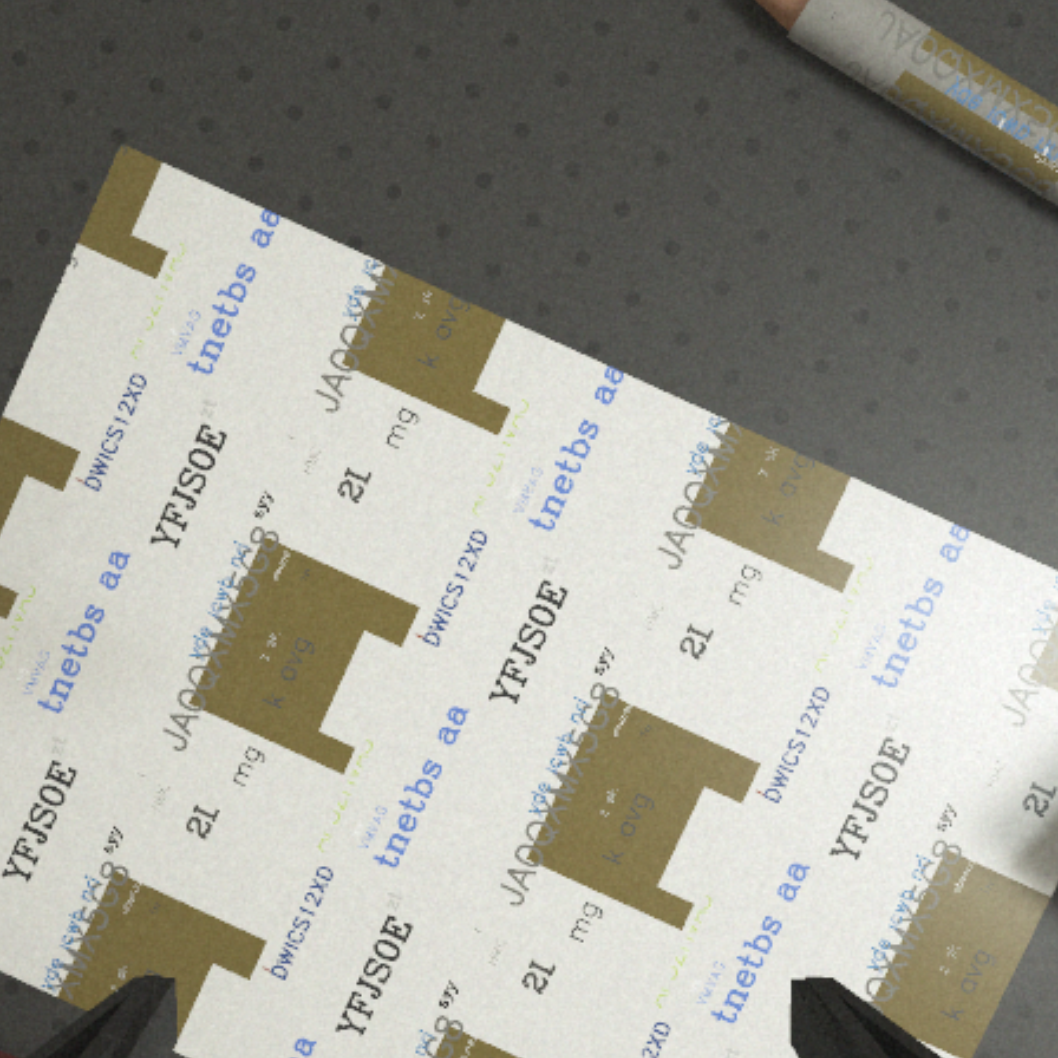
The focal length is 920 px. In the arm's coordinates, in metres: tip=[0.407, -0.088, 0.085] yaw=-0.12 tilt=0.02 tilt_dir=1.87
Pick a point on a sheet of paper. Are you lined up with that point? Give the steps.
Sheet of paper: at (459, 695)
Where the gripper would land: (486, 730)
Gap right in the picture ≈ -0.007 m
Gap up in the picture ≈ 0.009 m
Picture right, in the arm's axes = (cos(yaw), sin(yaw)) = (cos(-0.12), sin(-0.12)) = (0.993, -0.120)
Picture up, in the arm's axes = (-sin(yaw), cos(yaw)) = (0.120, 0.993)
Move = gap right × picture right + gap up × picture up = -0.007 × (0.993, -0.120) + 0.009 × (0.120, 0.993) = (-0.006, 0.010) m
Target = tip + move = (0.407, -0.088) + (-0.006, 0.010) = (0.401, -0.078) m
Length of the move = √((-0.006)² + 0.010²) = 0.012 m
Lined up (within 0.02 m)? 0.012 < 0.02, so yes
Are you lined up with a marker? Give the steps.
Marker: at (955, 93)
Where the gripper would land: (486, 730)
Gap right in the picture ≈ 0.111 m
Gap up in the picture ≈ 0.154 m
Picture right, in the arm's axes = (cos(yaw), sin(yaw)) = (cos(-0.12), sin(-0.12)) = (0.993, -0.120)
Picture up, in the arm's axes = (-sin(yaw), cos(yaw)) = (0.120, 0.993)
Move = gap right × picture right + gap up × picture up = 0.111 × (0.993, -0.120) + 0.154 × (0.120, 0.993) = (0.129, 0.140) m
Target = tip + move = (0.407, -0.088) + (0.129, 0.140) = (0.536, 0.052) m
Length of the move = √(0.129² + 0.140²) = 0.190 m
Lined up (within 0.02 m)? 0.190 ≥ 0.02, so no
